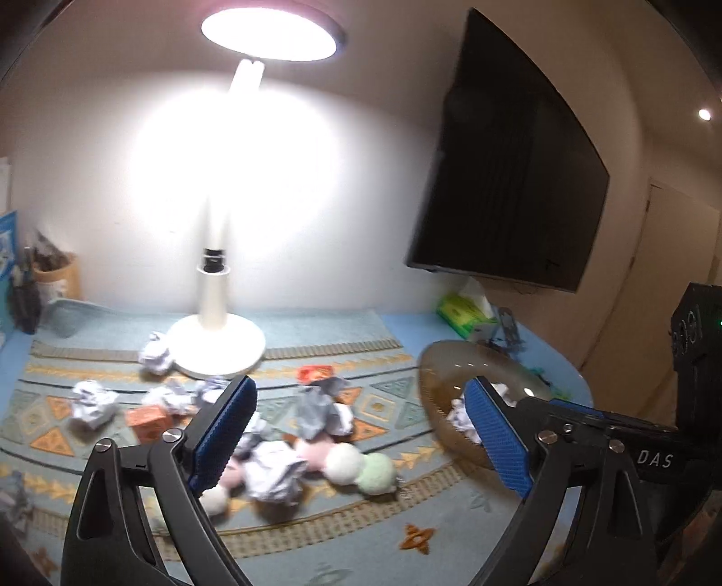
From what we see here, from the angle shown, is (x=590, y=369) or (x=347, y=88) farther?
(x=590, y=369)

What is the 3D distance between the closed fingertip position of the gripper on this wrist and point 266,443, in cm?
16.7

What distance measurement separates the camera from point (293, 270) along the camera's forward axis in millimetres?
491

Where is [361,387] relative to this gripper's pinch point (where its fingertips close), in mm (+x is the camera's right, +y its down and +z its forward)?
(5, 94, 268)

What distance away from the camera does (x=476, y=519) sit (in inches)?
8.59

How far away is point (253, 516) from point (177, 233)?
1.340 feet

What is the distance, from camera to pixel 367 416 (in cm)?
34.9

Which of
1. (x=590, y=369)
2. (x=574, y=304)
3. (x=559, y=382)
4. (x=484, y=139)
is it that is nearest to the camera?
(x=484, y=139)

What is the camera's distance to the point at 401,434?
331mm

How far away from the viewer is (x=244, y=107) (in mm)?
267

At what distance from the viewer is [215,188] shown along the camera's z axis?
309 millimetres

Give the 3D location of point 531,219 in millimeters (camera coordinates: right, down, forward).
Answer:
(416, -195, 551)

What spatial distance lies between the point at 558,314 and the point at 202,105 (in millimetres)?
1515

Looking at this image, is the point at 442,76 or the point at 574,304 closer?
the point at 442,76

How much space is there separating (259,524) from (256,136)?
49.3 centimetres

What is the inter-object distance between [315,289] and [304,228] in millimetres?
122

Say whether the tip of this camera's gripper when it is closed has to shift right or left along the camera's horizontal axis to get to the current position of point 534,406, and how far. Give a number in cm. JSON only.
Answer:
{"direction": "right", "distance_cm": 9.1}

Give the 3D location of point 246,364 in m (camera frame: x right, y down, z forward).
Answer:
(-0.155, 0.089, 0.355)

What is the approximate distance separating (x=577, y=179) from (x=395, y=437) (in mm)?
864

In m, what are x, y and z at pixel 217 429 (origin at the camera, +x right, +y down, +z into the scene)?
(-0.047, 0.043, 0.077)

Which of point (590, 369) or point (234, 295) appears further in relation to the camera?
point (590, 369)

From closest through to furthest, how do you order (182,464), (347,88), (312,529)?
(182,464) < (312,529) < (347,88)

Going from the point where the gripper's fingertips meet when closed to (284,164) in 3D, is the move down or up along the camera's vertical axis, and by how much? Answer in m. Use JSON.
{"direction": "up", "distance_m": 0.252}

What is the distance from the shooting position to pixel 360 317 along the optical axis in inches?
22.77

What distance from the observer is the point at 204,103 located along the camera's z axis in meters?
0.288

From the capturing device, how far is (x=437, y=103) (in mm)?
435

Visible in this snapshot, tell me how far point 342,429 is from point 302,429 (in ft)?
0.150
